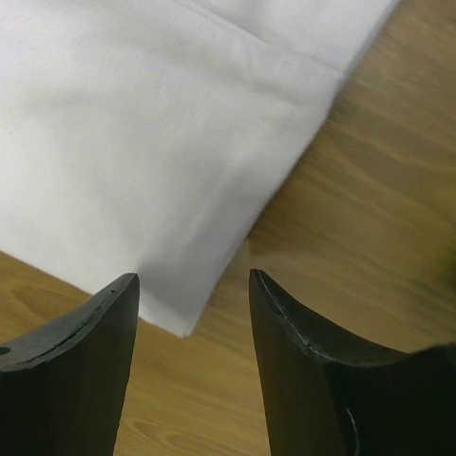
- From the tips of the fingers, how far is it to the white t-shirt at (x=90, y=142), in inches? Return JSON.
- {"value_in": 2.6}
